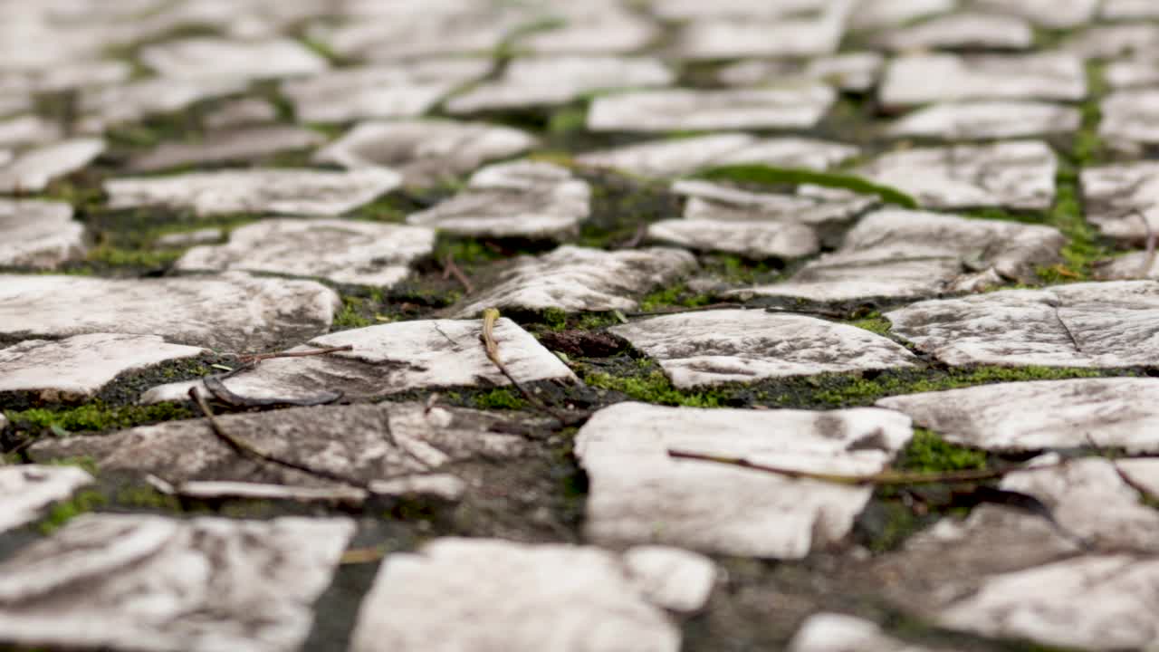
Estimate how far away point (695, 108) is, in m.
1.972
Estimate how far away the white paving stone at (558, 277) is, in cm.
173.5
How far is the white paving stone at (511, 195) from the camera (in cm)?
183.1
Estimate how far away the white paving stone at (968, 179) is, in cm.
184.2
